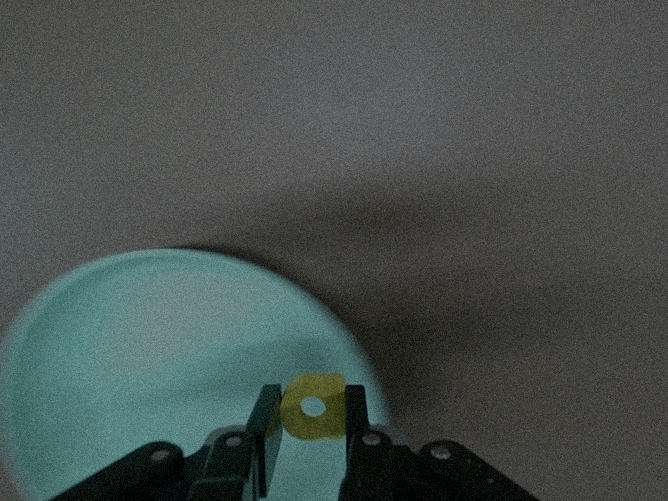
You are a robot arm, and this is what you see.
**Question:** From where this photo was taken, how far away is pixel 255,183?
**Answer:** ~20 centimetres

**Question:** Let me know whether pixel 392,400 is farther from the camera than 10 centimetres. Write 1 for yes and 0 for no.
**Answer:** 1

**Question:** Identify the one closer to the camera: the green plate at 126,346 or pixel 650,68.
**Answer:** Pixel 650,68

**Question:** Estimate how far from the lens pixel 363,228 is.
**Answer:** ~20 centimetres

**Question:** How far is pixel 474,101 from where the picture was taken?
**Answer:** ~18 centimetres

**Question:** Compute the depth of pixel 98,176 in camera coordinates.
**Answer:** ~20 centimetres

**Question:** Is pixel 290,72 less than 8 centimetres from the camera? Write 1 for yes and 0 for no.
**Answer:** 0

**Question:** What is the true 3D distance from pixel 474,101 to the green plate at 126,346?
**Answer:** ~21 centimetres

